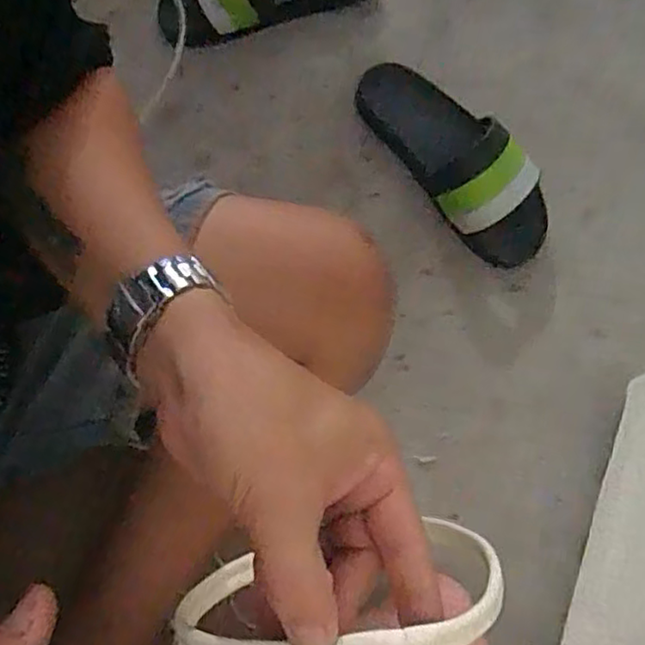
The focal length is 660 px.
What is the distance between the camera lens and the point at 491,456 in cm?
64.5

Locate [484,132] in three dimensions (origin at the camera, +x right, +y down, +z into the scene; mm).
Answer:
(166, -195, 681)

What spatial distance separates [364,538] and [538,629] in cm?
38.7

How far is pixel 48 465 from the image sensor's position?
0.508 m

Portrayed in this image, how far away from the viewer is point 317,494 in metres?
0.258

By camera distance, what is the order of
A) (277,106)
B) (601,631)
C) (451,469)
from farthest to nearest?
(277,106), (451,469), (601,631)

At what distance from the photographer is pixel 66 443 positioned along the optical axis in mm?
511

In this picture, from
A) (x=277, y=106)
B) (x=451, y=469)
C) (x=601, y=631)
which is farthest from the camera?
(x=277, y=106)

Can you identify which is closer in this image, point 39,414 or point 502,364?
point 39,414

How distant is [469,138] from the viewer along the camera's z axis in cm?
68.1

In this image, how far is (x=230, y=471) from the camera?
0.835ft

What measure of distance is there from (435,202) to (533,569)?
35.7 cm

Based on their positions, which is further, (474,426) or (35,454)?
(474,426)

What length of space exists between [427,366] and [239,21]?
42.9 centimetres

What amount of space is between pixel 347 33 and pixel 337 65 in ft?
0.156

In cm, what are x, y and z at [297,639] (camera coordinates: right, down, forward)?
(-1.0, 12.0, 25.8)

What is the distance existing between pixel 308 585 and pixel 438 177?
50.9 cm

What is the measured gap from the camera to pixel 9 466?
503 mm

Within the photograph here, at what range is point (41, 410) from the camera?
19.87 inches

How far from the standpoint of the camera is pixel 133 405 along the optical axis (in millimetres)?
512

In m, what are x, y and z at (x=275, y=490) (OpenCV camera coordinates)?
(-0.018, 0.063, 0.253)

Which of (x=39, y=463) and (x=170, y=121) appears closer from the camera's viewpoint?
(x=39, y=463)

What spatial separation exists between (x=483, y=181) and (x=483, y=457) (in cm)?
27.1
